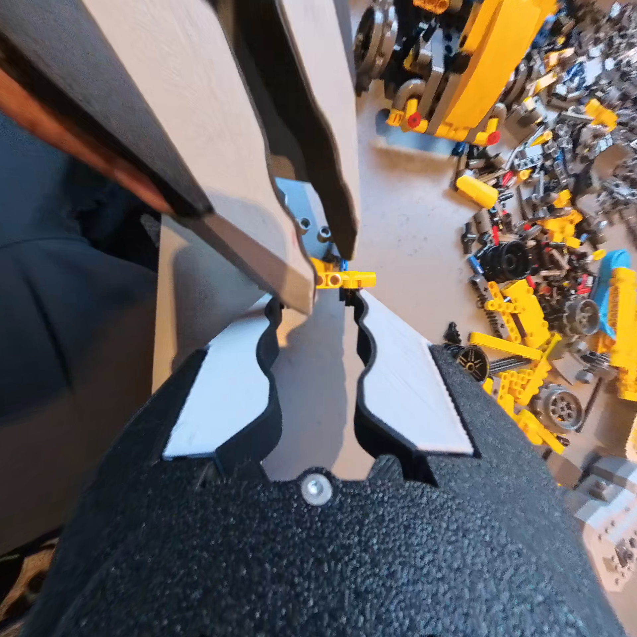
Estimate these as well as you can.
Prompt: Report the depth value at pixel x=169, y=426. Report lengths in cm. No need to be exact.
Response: 7 centimetres

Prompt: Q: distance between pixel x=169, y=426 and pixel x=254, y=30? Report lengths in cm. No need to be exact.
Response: 11 centimetres

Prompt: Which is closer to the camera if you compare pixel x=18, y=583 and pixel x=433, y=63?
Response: pixel x=433, y=63

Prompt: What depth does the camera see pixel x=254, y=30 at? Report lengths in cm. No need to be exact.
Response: 7 centimetres

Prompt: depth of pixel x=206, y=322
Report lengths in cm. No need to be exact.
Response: 16 centimetres

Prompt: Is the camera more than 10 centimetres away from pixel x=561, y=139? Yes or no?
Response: yes

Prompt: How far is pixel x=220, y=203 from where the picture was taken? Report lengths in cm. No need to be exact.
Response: 7 centimetres

